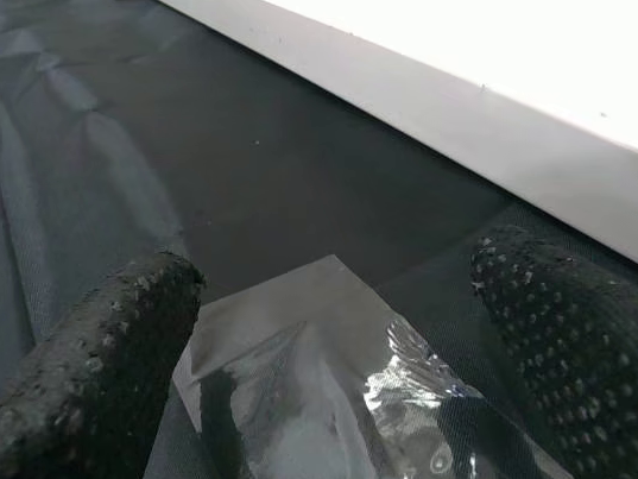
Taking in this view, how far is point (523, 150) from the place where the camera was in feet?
0.44

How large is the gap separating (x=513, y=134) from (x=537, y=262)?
63 millimetres

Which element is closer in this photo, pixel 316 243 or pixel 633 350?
pixel 633 350

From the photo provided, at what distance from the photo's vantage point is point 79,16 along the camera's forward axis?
0.36 m

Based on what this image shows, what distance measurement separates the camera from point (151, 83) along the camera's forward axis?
0.25 meters

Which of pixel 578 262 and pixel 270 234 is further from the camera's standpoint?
pixel 270 234

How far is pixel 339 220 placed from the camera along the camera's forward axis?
161 mm

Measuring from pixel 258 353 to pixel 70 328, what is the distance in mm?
70

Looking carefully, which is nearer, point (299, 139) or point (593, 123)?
point (593, 123)

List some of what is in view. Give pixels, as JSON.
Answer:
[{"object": "clear plastic bag", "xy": [319, 417]}]

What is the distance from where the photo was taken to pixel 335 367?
0.12 metres

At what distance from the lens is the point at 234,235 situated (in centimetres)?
16.5

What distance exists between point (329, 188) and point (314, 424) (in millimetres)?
85

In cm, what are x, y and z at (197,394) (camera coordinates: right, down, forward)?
(-3.2, 4.0, 12.6)

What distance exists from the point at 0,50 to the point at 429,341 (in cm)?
37.0

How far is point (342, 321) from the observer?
13.4 cm

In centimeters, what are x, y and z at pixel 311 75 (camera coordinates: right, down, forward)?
(-0.3, -7.3, 21.3)

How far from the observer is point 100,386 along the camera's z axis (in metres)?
0.06
